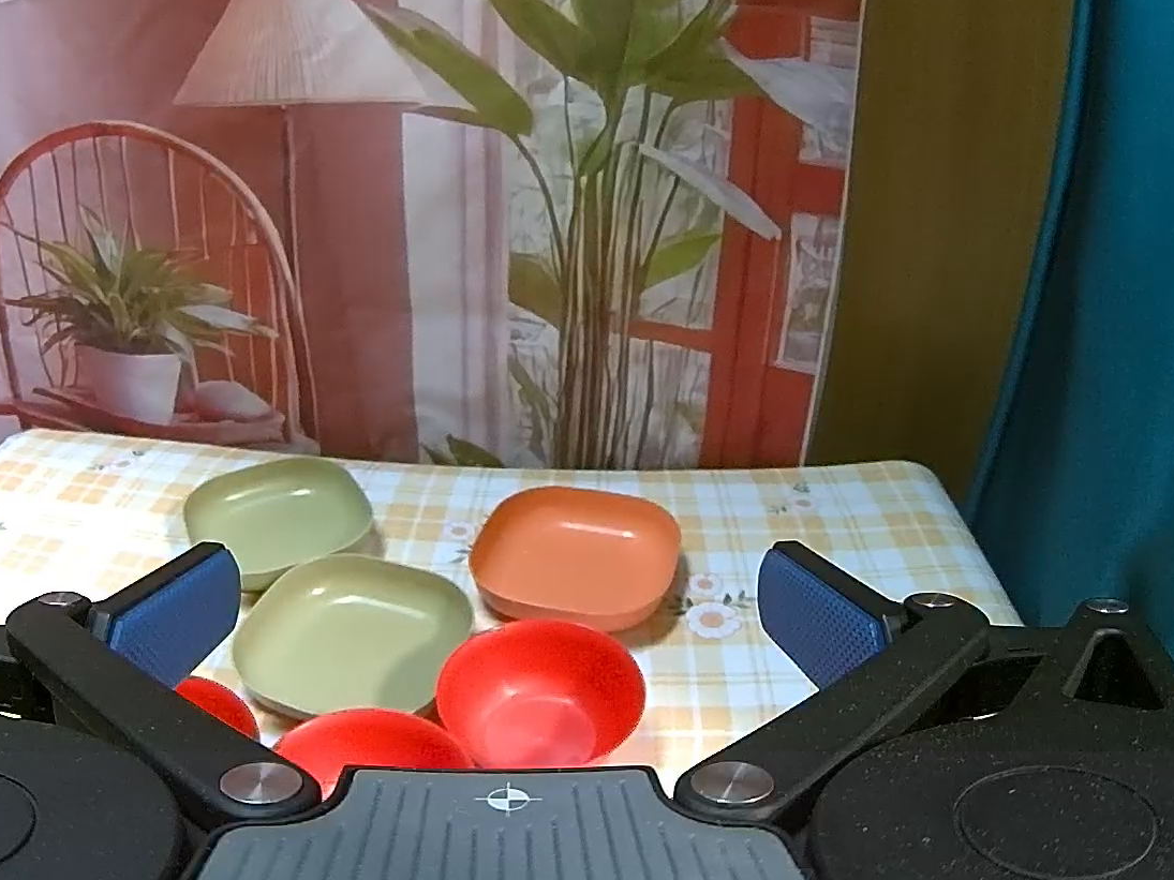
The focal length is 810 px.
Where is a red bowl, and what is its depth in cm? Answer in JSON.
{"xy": [543, 695], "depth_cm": 46.5}
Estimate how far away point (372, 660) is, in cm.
50.1
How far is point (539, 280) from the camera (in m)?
0.72
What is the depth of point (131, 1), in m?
0.65
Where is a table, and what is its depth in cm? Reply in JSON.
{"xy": [837, 523], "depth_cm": 62.4}
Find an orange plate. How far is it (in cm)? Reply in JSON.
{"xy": [577, 555], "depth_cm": 59.8}
